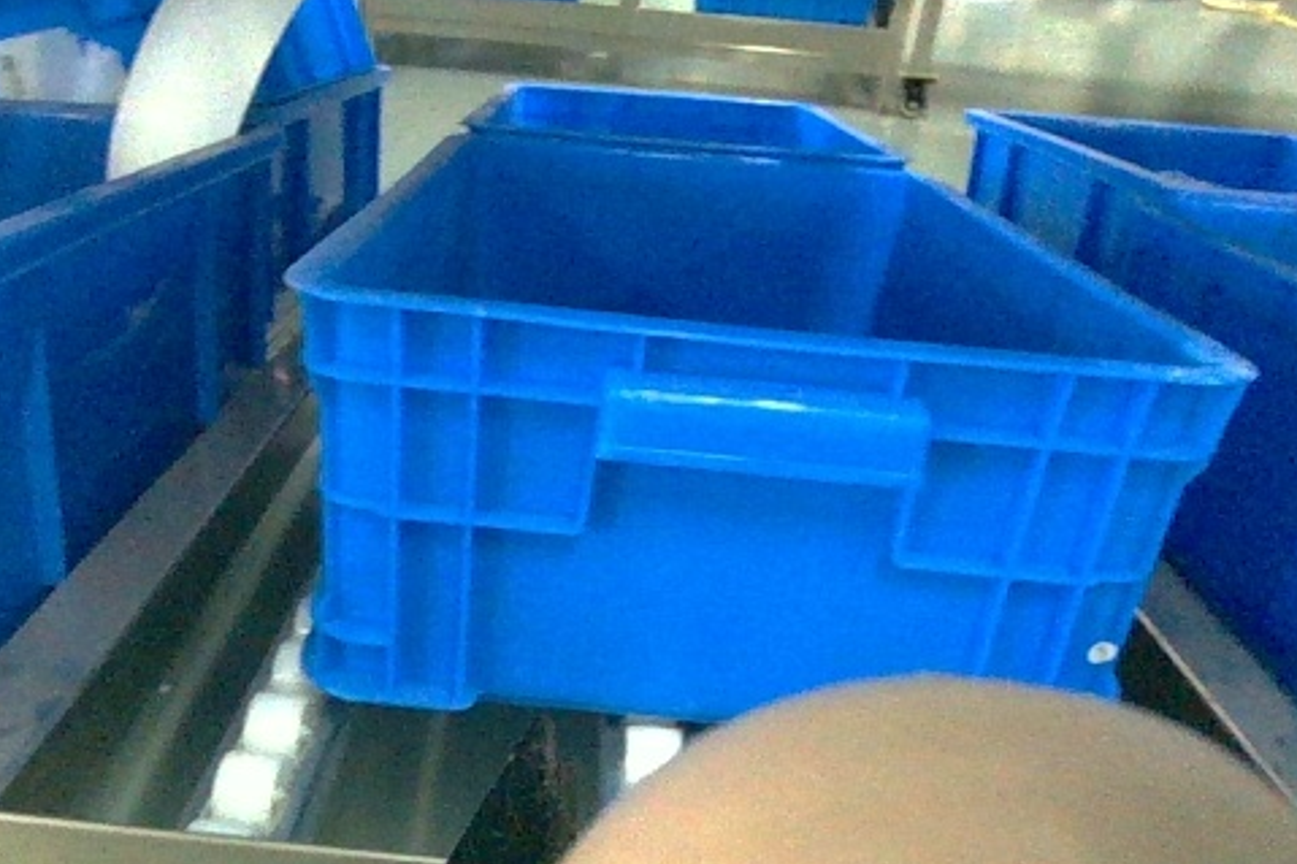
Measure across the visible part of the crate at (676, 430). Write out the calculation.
Real size: about 29.0 cm
Opposite edges: (324, 413), (1206, 457)
Apparent size = sqrt((1206 - 324)^2 + (457 - 413)^2) = 883 px
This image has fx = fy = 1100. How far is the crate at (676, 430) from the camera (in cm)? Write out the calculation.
Depth = focal length * real size / apparent size = 1100 * 29.0 / 883 = 36.1 cm
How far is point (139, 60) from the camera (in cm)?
67.7
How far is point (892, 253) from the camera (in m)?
0.73
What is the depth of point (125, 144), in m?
0.67
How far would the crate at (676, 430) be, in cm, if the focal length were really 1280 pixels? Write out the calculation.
Depth = focal length * real size / apparent size = 1280 * 29.0 / 883 = 42.0 cm
